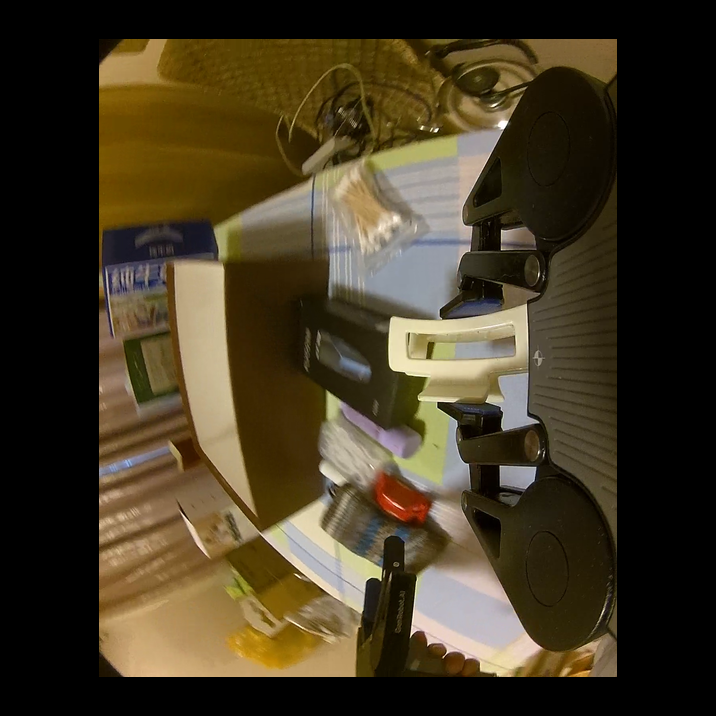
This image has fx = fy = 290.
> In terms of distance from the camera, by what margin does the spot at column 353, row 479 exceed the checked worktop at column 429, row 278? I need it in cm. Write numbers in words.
Nine centimetres.
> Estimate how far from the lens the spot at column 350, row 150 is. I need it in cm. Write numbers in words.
Fifty-seven centimetres.
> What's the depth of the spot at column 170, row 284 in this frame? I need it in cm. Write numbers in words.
Thirty-seven centimetres.
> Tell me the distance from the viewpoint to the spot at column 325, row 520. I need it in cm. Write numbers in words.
Thirty-two centimetres.
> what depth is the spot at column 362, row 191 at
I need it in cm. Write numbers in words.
Twenty-three centimetres.
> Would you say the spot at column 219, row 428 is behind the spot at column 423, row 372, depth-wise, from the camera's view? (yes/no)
Yes.
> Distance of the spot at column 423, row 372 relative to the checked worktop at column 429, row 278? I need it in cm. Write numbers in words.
Twelve centimetres.
